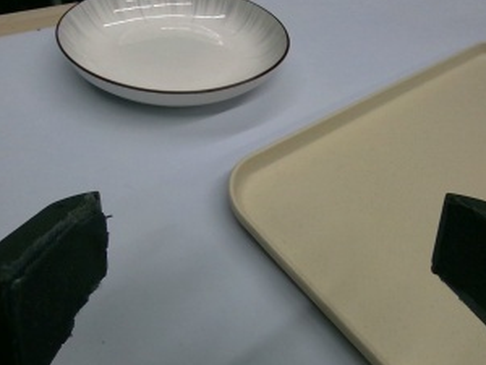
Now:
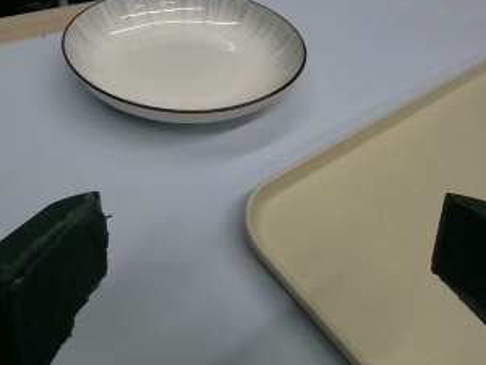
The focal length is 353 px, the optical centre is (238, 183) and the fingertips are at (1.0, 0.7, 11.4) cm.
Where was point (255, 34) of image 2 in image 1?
[242, 27]
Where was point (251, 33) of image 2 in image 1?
[239, 26]
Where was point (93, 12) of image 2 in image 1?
[85, 5]
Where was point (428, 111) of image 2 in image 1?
[409, 98]
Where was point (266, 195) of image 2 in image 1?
[248, 171]
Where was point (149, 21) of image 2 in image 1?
[140, 15]
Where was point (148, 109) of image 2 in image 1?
[138, 89]
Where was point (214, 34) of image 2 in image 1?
[203, 27]
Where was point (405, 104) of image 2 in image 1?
[386, 90]
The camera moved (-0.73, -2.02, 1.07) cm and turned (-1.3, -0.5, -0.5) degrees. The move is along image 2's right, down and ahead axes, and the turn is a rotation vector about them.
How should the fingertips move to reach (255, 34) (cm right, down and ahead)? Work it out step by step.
Same point in image 1: (242, 27)
Lens distortion: small
With the camera's turn undone = (242, 27) rotated by (1.3, 0.5, 0.5) degrees = (247, 17)
Shift in y = 17 − 34 = -17 px
Pixels from centre = 17 − 183 = -166 px
Depth = (focal length × move down − pixels from centre × move ahead) / shift = (353 × (-2.02) − (-166) × 1.07) / (-17) = (-713.06 − (-177.62)) / (-17) = -535.44 / (-17) = 31.5 cm
Right of the camera = (x − centre x) × depth / focal length = (255 − 238) × 31.5 / 353 = 1.5 cm
Down from the camera = (y − centre y) × depth / focal length = (34 − 183) × 31.5 / 353 = -13.3 cm
Offset = (right, down, depth) − fingertips = (1.5, -13.3, 31.5) − (1.0, 0.7, 11.4) = (0.5, -14.0, 20.1) cm
Between the fingers? no
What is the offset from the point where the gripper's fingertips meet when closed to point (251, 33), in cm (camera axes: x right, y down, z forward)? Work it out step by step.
Same point in image 1: (239, 26)
Lens distortion: small
With the camera's turn undone = (239, 26) rotated by (1.3, 0.5, 0.5) degrees = (244, 16)
Shift in y = 16 − 33 = -17 px
Pixels from centre = 16 − 183 = -167 px
Depth = (focal length × move down − pixels from centre × move ahead) / shift = (353 × (-2.02) − (-167) × 1.07) / (-17) = (-713.06 − (-178.69)) / (-17) = -534.37 / (-17) = 31.4 cm
Right of the camera = (x − centre x) × depth / focal length = (251 − 238) × 31.4 / 353 = 1.2 cm
Down from the camera = (y − centre y) × depth / focal length = (33 − 183) × 31.4 / 353 = -13.3 cm
Offset = (right, down, depth) − fingertips = (1.2, -13.3, 31.4) − (1.0, 0.7, 11.4) = (0.2, -14.0, 20.0) cm
Between the fingers? no
